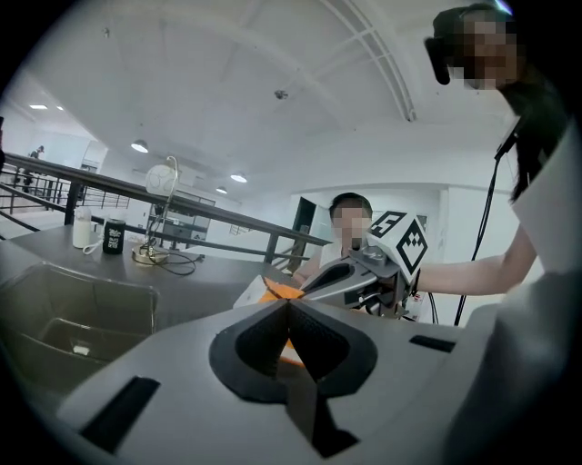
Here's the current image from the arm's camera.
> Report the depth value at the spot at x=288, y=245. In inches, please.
Approx. 117.2 inches
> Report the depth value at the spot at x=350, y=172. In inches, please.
Approx. 90.2 inches
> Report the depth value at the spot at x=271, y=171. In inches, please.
Approx. 163.5 inches
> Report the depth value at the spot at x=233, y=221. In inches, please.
Approx. 32.5 inches
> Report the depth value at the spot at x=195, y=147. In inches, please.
Approx. 143.6 inches
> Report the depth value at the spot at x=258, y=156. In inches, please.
Approx. 152.9 inches
